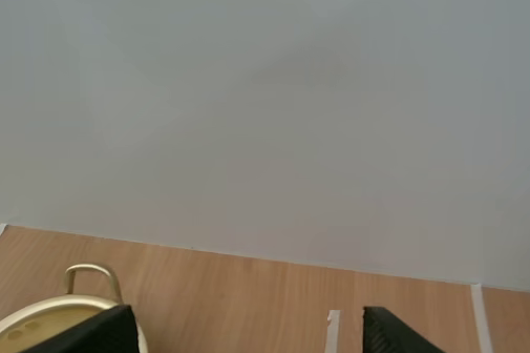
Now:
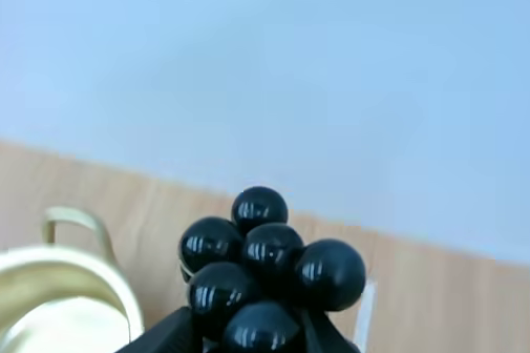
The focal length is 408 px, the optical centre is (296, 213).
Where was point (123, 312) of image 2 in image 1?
hidden
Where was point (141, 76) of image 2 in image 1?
[141, 157]
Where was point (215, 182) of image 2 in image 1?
[201, 241]
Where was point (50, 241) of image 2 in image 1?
[70, 290]
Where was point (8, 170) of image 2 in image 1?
[28, 250]
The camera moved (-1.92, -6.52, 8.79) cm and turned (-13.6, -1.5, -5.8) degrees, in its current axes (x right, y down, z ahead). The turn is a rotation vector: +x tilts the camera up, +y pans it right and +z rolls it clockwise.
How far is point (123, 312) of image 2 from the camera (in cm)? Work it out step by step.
Same point in image 1: hidden, so can't triangulate
Depth by eye: about 29.7 cm
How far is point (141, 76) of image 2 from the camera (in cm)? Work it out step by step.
Same point in image 1: (141, 157)
Lens distortion: small
Without the rotation = (141, 157) rotated by (13.6, 1.5, 5.8) degrees = (155, 38)
Shift in y = 38 - 76 = -38 px
Pixels from centre = 38 - 213 = -175 px
Depth = (focal length * move down - pixels from centre * move ahead) / shift = (408 * (-6.52) - (-175) * 8.79) / (-38) = (-2660.16 - (-1538.25)) / (-38) = -1121.91 / (-38) = 29.5 cm
